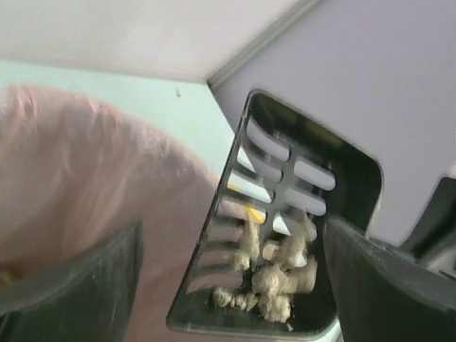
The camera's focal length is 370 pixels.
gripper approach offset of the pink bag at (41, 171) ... 5.7 cm.
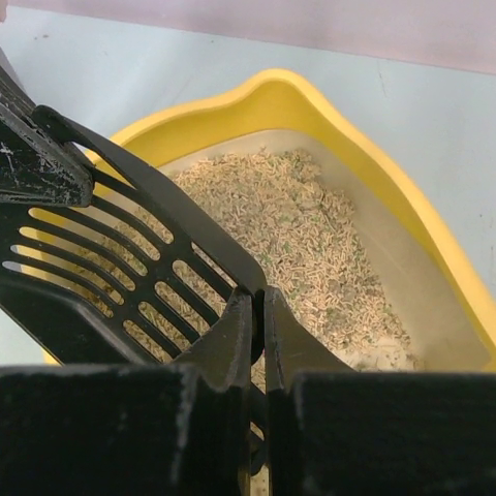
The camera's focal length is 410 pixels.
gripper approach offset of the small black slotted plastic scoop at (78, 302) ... 1.7 cm.
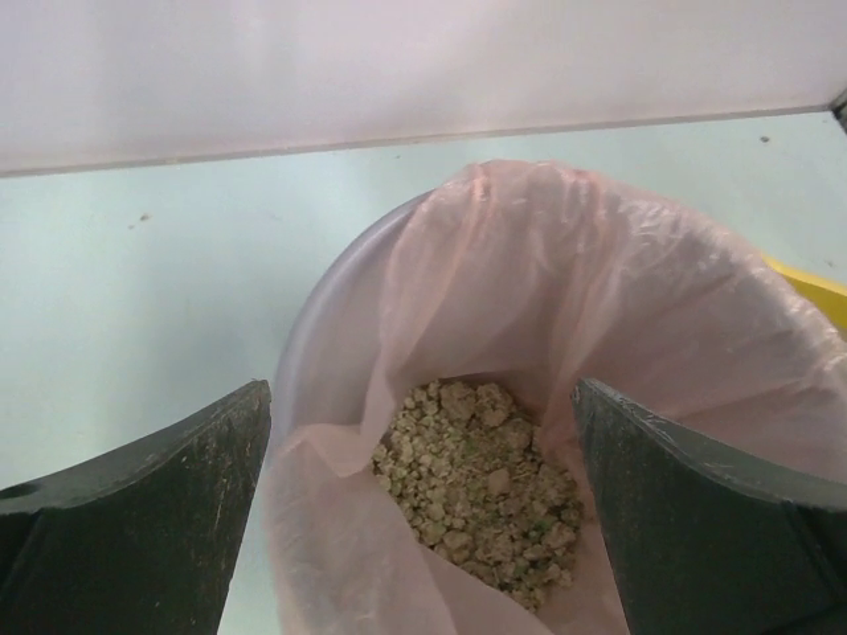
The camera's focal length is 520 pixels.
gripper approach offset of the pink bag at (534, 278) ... 10.1 cm.
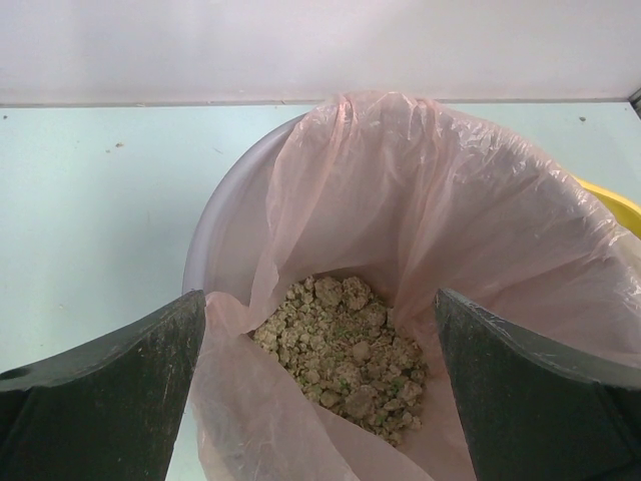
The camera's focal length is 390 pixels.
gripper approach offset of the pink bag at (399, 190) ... 10.3 cm.
